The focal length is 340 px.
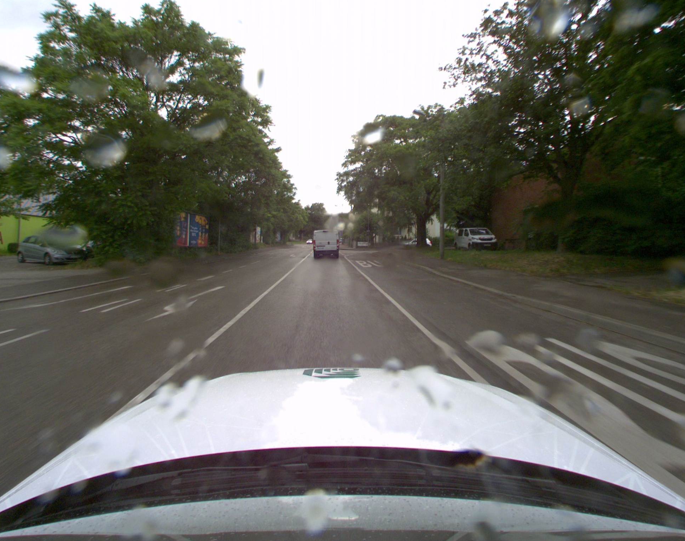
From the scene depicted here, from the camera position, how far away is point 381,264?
2016 centimetres

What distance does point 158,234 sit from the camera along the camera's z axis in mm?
19085

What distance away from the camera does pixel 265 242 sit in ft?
195

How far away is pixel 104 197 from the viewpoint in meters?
15.2

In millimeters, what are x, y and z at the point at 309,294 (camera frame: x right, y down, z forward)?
(-969, 629, 9730)

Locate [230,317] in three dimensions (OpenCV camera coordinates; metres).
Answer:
(-2.22, 0.89, 6.74)

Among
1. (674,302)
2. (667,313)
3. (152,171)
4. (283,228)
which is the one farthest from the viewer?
(283,228)

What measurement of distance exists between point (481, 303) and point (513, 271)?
23.3 feet

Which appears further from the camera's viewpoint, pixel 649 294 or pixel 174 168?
pixel 174 168

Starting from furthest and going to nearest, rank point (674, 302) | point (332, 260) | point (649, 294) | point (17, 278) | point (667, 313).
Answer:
point (332, 260) → point (17, 278) → point (649, 294) → point (674, 302) → point (667, 313)

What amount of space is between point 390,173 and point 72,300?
23.8m

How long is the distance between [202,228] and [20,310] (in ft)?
72.8

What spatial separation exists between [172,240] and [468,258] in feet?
56.8

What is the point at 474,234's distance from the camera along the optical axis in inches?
1030

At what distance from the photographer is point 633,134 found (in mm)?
8381

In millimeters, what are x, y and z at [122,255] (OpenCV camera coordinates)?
(-11340, -747, 17036)

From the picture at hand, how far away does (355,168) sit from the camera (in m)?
33.6

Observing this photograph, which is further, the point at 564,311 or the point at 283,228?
the point at 283,228

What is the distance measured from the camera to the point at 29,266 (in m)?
16.2

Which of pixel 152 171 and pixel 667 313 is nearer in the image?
pixel 667 313

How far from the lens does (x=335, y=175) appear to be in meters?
35.4

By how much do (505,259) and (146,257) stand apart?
18.6m

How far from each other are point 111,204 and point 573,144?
21616 millimetres
